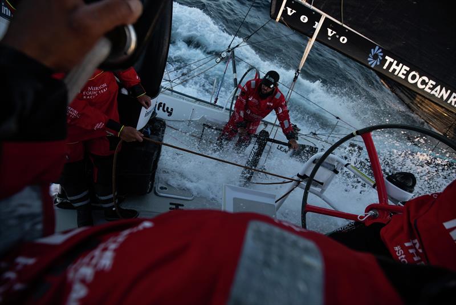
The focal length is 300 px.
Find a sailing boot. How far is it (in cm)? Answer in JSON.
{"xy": [122, 212], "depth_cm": 288.9}
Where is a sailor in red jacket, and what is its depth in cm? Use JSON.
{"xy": [98, 141], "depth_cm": 250.5}
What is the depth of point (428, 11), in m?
3.885
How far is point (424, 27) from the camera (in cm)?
399.3
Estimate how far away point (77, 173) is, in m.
2.519
